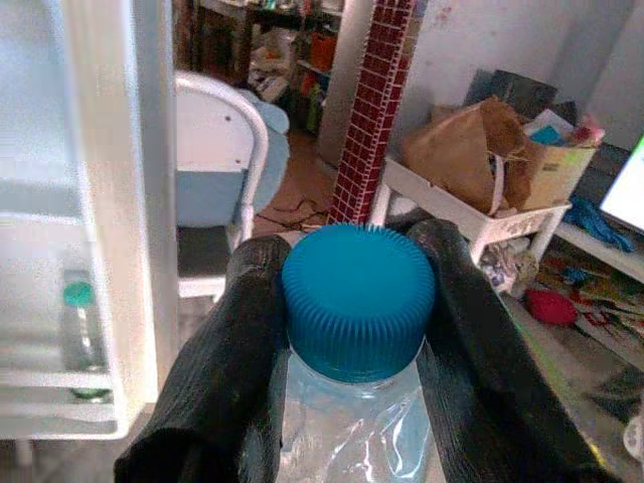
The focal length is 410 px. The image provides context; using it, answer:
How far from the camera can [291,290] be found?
0.075 meters

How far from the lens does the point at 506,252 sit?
4.118 feet

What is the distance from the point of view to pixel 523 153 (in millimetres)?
1107

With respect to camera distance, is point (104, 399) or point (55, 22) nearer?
point (55, 22)

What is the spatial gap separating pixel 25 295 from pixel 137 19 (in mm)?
378

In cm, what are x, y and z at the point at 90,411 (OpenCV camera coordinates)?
(-28.7, 21.6, 50.5)

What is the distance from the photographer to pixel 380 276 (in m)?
0.077

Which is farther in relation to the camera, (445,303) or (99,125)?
(99,125)

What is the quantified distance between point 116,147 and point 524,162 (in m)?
1.052

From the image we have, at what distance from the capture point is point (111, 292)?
42.6 centimetres

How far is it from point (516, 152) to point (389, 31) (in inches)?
20.03

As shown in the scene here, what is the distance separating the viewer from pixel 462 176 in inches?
44.78

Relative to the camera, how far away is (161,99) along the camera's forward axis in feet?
1.291

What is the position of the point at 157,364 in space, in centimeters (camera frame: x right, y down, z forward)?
(-21.8, 17.1, 54.3)

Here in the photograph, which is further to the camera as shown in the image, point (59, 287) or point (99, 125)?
point (59, 287)

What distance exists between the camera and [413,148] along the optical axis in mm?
1252
